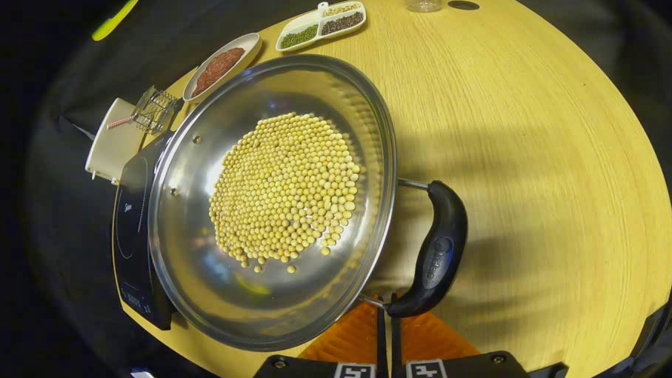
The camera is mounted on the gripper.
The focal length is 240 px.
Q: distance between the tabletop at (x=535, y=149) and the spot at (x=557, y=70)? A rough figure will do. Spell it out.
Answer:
sixteen centimetres
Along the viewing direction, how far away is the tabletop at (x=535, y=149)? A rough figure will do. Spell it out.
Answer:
sixteen centimetres
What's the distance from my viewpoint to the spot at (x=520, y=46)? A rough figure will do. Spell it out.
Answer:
nineteen centimetres
